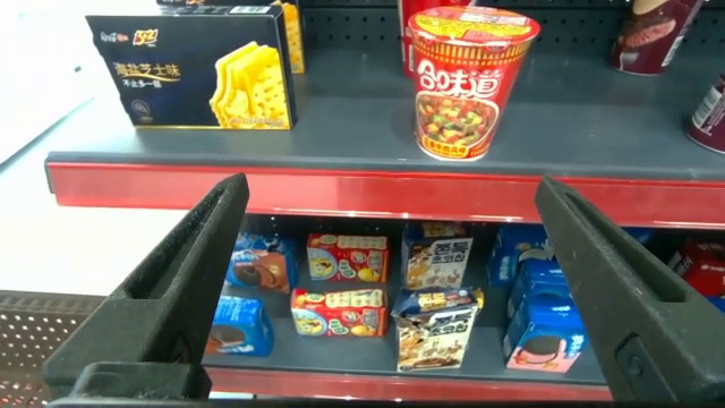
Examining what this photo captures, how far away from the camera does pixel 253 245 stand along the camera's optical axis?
623 mm

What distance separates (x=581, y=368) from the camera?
0.548 meters

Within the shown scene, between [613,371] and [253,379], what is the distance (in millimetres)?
566

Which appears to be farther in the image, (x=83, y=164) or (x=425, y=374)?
(x=425, y=374)

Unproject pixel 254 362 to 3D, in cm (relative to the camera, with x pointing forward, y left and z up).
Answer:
(55.3, 16.5, -23.6)

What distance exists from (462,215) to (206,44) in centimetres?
24.4

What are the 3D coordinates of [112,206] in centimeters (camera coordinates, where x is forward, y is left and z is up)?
(30.9, 21.1, -0.2)

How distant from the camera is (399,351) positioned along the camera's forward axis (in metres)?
0.513

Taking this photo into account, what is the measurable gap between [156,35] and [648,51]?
0.499 m

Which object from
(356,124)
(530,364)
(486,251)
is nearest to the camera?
(356,124)

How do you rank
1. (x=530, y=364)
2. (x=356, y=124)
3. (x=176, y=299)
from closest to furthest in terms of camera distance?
1. (x=176, y=299)
2. (x=356, y=124)
3. (x=530, y=364)

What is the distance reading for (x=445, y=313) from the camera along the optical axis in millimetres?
463

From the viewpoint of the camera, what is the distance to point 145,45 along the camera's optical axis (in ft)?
0.957

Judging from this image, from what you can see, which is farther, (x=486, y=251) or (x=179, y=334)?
(x=486, y=251)

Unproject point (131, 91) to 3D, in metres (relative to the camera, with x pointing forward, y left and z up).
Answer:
(0.315, 0.199, 0.097)

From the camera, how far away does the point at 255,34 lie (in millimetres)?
285

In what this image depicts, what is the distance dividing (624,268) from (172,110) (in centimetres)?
34.6

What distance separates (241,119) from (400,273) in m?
0.419

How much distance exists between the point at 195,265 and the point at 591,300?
9.8 cm

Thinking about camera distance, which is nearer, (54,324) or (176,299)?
(176,299)

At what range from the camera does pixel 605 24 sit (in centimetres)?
47.6

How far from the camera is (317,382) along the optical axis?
55.1 centimetres

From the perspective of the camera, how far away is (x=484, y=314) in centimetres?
62.1
